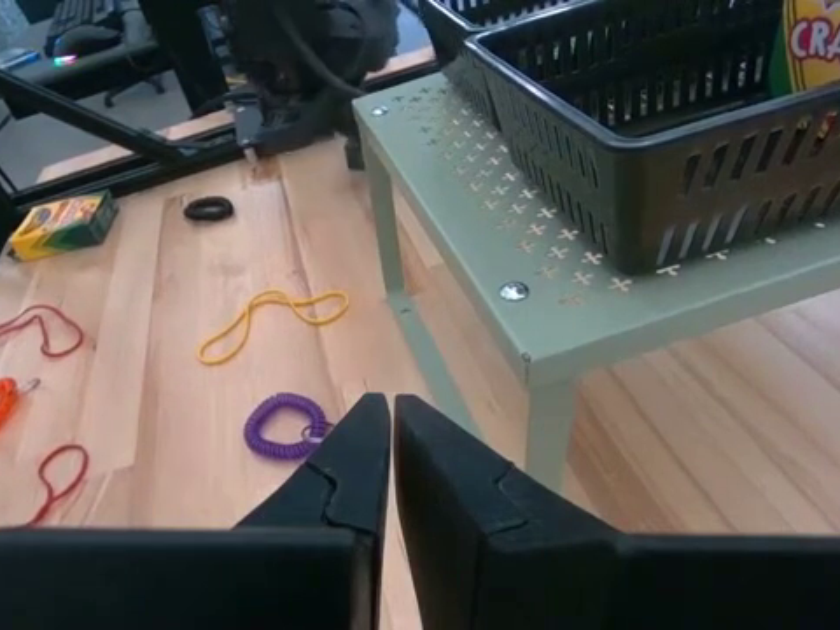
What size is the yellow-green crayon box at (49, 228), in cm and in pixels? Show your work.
Physical span ≈ 11.4 cm
Endpoints: (11, 238), (116, 213)
Span in pixels = √((116 - 11)² + (238 - 213)²) = 108 px
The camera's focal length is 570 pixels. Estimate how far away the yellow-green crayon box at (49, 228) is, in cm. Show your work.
Depth = focal length · physical span / span in pixels = 570 · 11.4 / 108 = 60.2 cm
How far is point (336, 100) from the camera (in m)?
0.526
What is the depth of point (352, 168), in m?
0.587
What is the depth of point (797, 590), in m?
0.036
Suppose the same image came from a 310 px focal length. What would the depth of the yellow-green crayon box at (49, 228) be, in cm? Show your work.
Depth = focal length · physical span / span in pixels = 310 · 11.4 / 108 = 32.7 cm
